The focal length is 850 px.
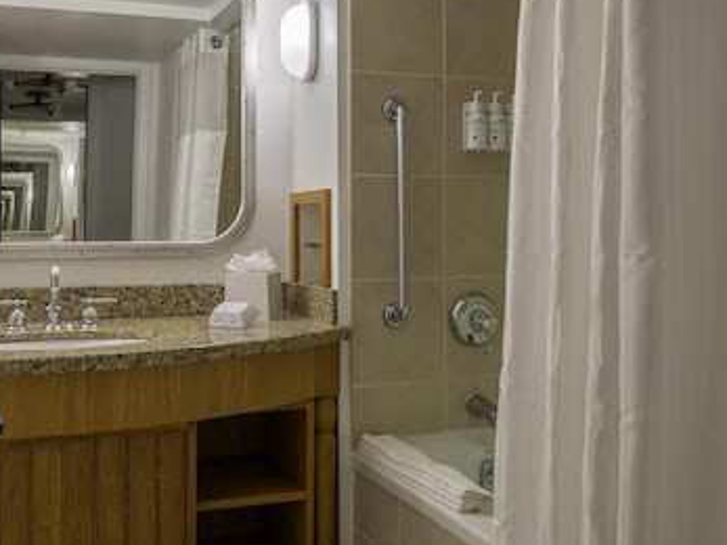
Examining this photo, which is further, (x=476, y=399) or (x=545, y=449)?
(x=476, y=399)

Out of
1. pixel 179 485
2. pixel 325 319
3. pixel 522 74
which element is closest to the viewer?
pixel 522 74

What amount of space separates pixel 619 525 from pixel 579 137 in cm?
64

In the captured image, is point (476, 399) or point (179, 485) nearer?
point (179, 485)

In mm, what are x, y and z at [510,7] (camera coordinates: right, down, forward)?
(472, -860, 2834)

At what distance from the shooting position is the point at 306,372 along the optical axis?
8.10 ft

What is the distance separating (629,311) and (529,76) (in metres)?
0.54

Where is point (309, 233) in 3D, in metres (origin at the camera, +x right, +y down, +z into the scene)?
(-0.19, -0.13, 2.91)

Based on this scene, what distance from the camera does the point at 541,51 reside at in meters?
1.60

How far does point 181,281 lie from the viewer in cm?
290

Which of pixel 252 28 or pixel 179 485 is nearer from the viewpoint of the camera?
pixel 179 485

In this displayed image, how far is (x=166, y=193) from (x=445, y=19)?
1.07 meters

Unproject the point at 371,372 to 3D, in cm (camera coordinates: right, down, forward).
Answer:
(2, 31, 262)

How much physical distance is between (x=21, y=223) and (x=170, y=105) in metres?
0.63

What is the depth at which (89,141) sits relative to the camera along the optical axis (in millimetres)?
2773

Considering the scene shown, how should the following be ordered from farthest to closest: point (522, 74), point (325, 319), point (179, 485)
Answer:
point (325, 319) → point (179, 485) → point (522, 74)

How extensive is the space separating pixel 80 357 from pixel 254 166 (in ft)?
3.82

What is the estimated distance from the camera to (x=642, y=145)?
1.27 meters

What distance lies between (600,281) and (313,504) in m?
1.46

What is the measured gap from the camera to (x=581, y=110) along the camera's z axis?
1.49 meters

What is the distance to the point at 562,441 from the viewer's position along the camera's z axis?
146 cm

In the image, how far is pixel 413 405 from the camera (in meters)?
2.68

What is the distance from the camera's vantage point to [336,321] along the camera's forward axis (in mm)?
2611
